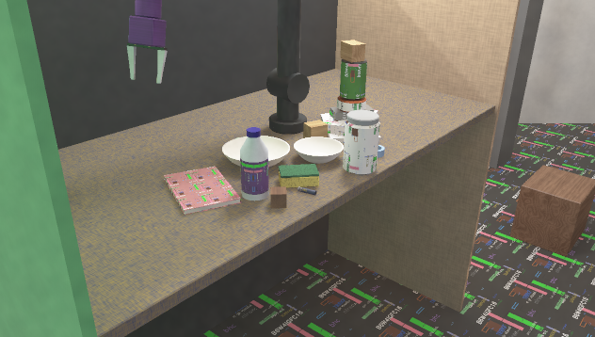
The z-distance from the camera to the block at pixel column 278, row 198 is 111 centimeters.
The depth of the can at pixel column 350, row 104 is 148 centimeters.
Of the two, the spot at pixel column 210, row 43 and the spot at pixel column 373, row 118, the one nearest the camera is the spot at pixel column 373, row 118.
